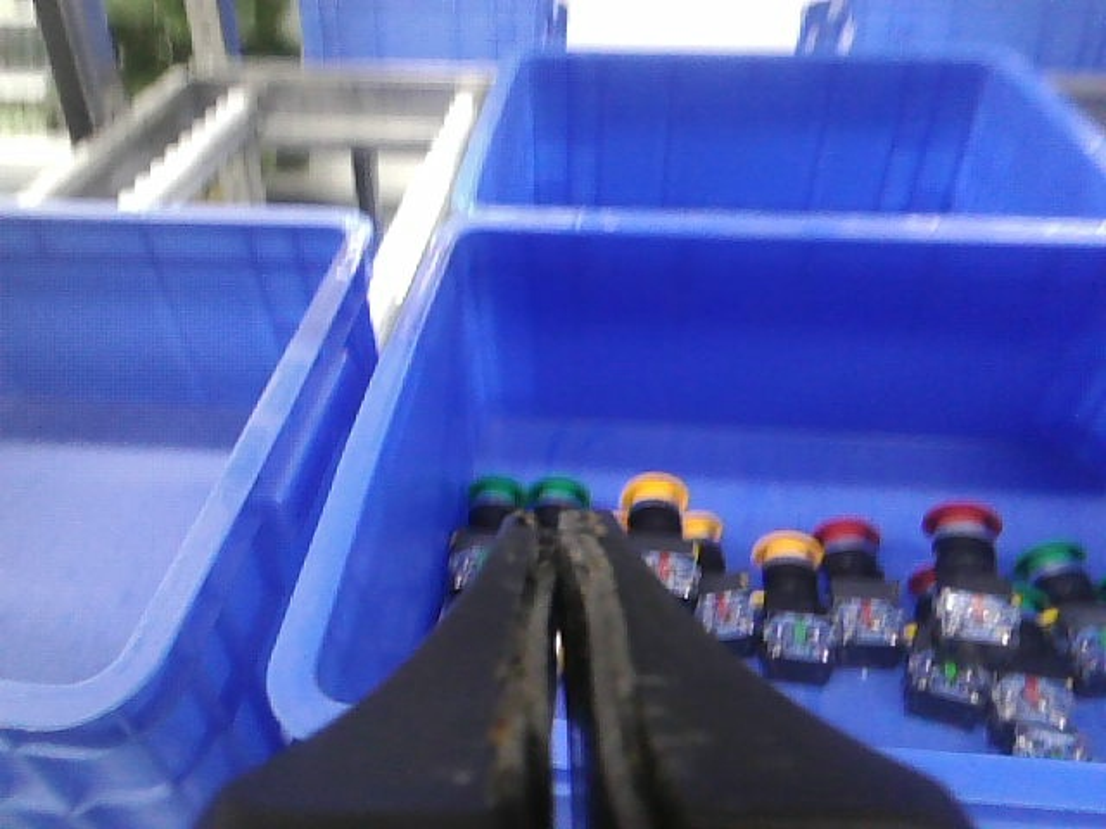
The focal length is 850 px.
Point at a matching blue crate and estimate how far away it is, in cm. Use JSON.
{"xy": [343, 30], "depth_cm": 137.4}
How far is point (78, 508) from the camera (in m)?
0.527
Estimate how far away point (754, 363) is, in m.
0.540
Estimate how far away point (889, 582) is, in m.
0.458
